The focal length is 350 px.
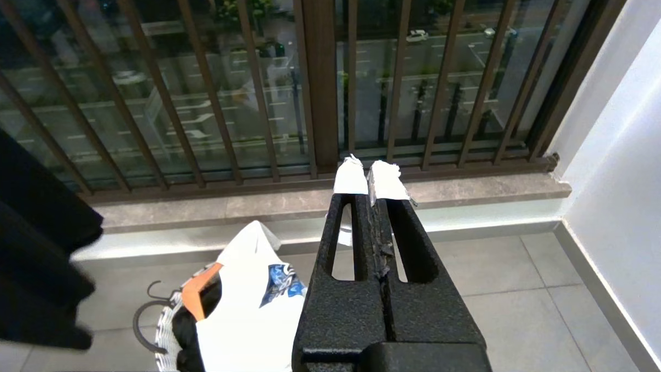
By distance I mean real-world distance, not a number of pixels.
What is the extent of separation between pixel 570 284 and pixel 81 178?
1791mm

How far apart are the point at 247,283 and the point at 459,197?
77.0 cm

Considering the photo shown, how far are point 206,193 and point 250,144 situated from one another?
10.00 inches

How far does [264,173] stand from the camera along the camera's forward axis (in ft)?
4.173

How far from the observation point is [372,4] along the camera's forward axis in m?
0.864

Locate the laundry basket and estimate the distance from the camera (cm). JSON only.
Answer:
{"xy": [168, 337], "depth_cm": 95.2}

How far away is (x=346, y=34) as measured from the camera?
0.920 metres

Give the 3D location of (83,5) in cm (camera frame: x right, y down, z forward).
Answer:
(-57.9, -42.4, 83.5)

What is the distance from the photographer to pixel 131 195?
1.253 metres

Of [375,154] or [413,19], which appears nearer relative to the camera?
[413,19]

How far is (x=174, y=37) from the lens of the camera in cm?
90.4

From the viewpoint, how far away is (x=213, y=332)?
92.5 centimetres

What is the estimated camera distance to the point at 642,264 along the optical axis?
1056 millimetres

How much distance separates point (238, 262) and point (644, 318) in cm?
126.1

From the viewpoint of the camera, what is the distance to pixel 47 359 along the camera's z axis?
4.022ft

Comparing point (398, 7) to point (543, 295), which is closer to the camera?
point (398, 7)

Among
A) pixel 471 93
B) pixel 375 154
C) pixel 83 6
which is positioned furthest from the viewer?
pixel 375 154

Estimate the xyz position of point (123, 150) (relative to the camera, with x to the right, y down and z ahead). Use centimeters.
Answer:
(-67.5, -11.8, 116.6)
